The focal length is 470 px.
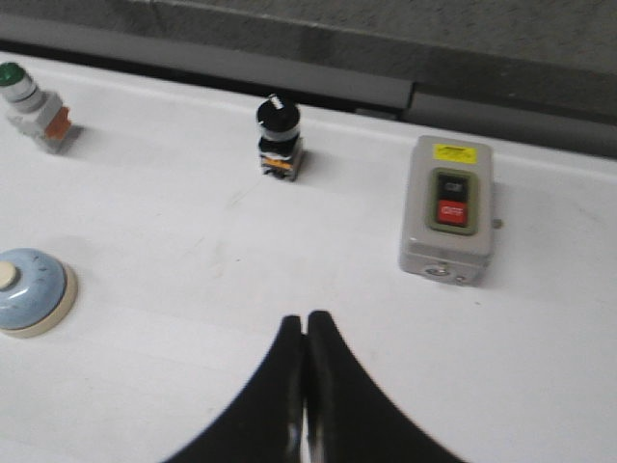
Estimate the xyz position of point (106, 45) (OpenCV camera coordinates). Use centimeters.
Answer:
(-19.1, -16.8, 46.1)

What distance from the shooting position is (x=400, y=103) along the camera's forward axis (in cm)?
43.9

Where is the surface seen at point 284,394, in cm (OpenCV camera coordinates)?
(-0.3, 2.8, 7.7)

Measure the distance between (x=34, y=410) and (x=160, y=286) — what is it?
0.110m

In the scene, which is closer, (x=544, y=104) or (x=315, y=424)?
(x=315, y=424)

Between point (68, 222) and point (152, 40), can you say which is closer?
point (68, 222)

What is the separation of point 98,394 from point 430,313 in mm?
235

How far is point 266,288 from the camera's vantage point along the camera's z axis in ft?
1.172

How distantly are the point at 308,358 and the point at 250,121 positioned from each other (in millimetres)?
376

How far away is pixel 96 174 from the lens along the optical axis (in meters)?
0.410

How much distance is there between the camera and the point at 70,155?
1.380ft

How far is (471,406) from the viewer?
31.5cm

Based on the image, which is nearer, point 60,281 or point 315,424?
point 315,424

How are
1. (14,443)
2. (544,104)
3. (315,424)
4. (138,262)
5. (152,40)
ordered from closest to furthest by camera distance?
(315,424), (14,443), (138,262), (544,104), (152,40)

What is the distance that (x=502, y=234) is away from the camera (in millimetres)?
382

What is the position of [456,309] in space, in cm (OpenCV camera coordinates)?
(11.1, 6.5, 35.0)

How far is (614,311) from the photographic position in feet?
1.148

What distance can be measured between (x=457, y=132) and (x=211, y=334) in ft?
0.932

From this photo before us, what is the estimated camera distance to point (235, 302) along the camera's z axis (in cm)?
35.2

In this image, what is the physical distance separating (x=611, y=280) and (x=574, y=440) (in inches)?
4.98

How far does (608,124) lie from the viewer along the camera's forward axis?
39.8cm

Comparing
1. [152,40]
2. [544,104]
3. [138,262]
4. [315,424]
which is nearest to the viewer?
[315,424]

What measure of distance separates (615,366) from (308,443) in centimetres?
32.4
